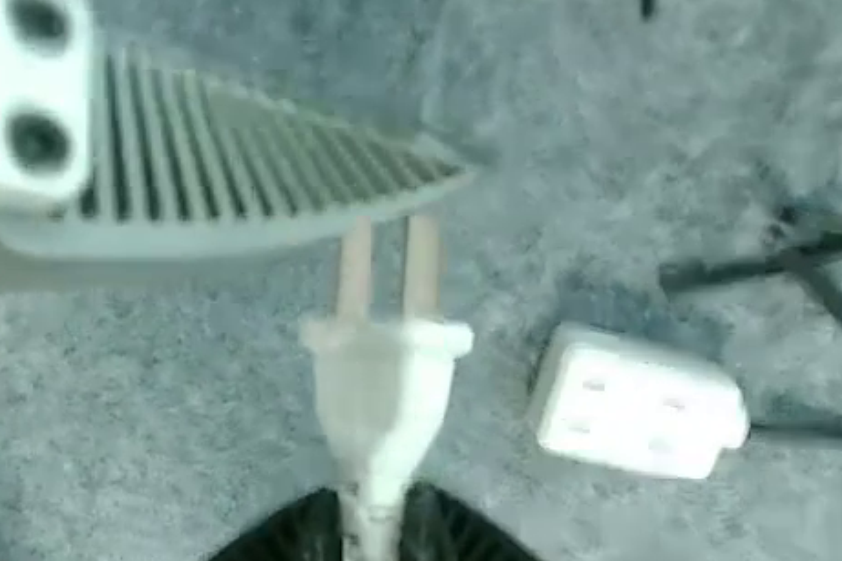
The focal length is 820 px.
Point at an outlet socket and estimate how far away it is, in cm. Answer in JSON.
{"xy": [638, 402], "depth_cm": 20.7}
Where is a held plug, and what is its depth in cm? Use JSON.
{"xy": [380, 382], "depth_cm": 12.9}
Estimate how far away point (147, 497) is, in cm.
23.7
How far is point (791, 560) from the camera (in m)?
0.248
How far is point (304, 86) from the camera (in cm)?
19.5
